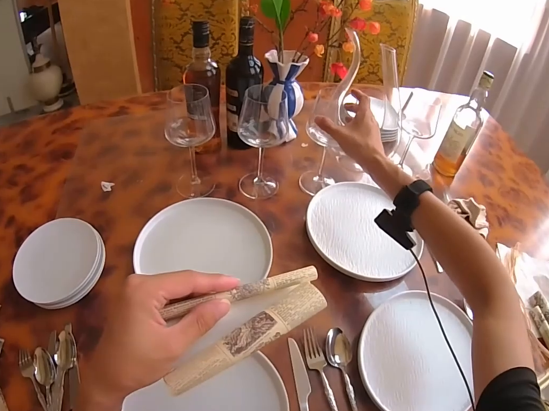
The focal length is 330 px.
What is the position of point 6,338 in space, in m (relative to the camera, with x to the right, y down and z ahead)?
(-0.454, 0.212, 0.377)

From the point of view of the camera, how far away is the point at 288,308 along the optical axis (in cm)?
24.8

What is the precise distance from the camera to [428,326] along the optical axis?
469 mm

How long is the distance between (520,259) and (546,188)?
48.9 cm

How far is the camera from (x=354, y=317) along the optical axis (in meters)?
0.482

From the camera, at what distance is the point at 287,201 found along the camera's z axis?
26.11 inches

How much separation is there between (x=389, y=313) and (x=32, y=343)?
0.584 m

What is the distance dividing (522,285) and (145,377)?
717mm

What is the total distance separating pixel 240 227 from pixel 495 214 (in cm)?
63.1

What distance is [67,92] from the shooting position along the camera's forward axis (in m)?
2.435

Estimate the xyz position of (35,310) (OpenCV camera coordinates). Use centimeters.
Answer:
(-40.9, 16.8, 42.5)

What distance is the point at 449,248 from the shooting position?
0.359m

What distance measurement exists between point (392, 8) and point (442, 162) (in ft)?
3.474

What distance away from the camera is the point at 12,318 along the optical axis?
40.7 centimetres

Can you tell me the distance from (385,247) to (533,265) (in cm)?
40.9

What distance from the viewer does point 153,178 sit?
665mm

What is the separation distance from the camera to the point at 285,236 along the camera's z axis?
591mm

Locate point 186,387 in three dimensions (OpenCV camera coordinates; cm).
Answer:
(-6.5, 13.3, 20.6)
